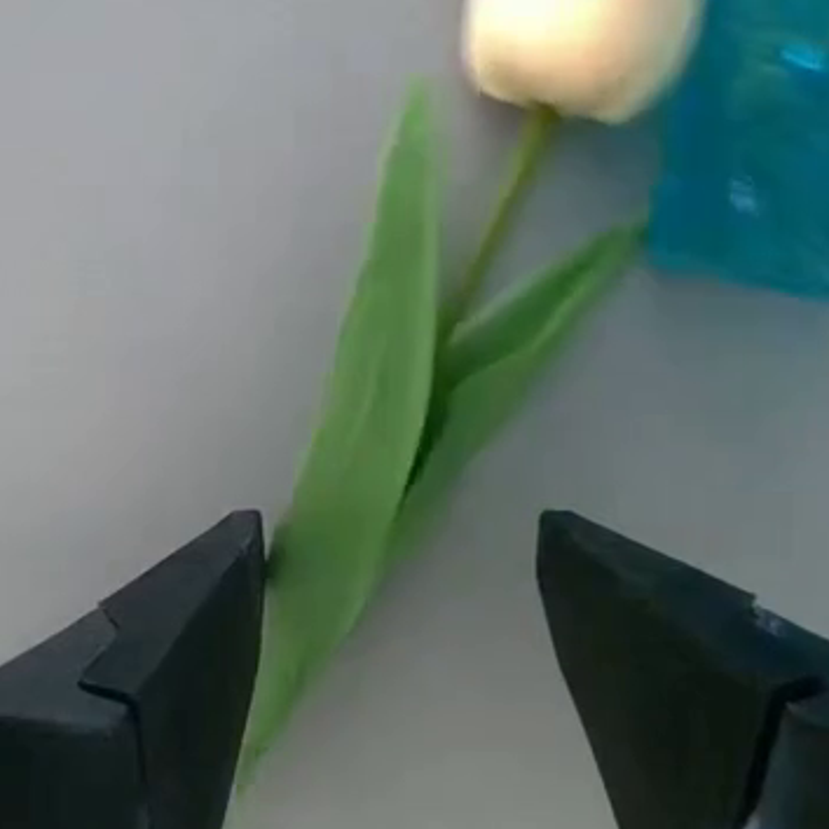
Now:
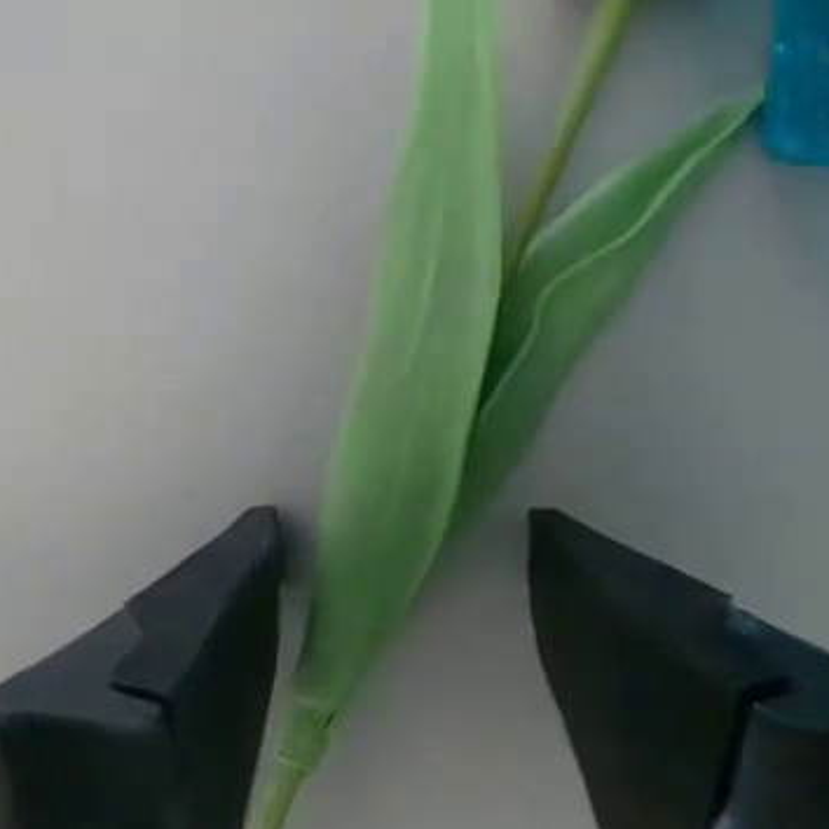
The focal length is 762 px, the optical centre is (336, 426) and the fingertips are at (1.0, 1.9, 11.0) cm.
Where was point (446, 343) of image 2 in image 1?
[390, 412]
